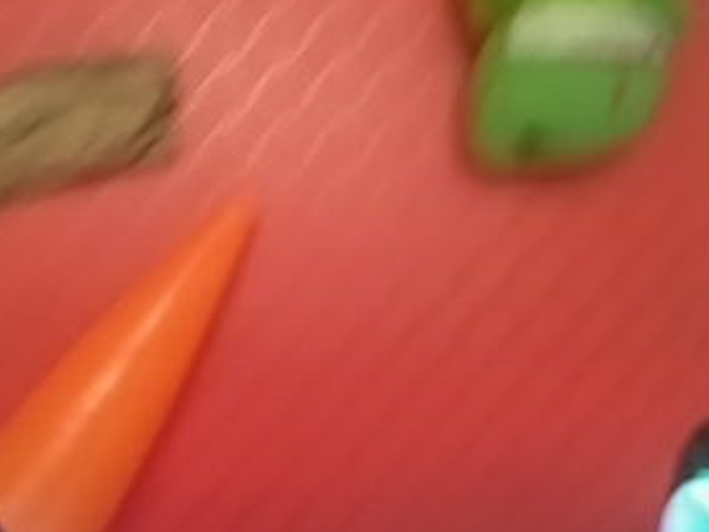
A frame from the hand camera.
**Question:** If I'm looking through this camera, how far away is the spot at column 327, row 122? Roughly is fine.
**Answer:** 18 centimetres

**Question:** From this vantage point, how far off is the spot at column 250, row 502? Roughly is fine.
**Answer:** 18 centimetres

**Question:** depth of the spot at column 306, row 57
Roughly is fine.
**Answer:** 18 centimetres

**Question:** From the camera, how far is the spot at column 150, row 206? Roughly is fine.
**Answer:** 18 centimetres

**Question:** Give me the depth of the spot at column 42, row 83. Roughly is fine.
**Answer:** 17 centimetres

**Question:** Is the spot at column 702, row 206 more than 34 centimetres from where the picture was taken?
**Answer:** no

